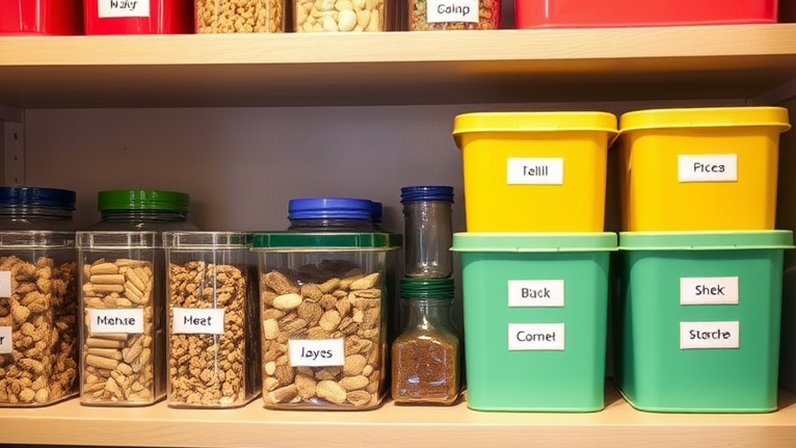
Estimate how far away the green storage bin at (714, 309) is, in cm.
138.0
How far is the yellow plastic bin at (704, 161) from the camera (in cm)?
138.0
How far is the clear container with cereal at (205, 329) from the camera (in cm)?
148.1
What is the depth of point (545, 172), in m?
1.405
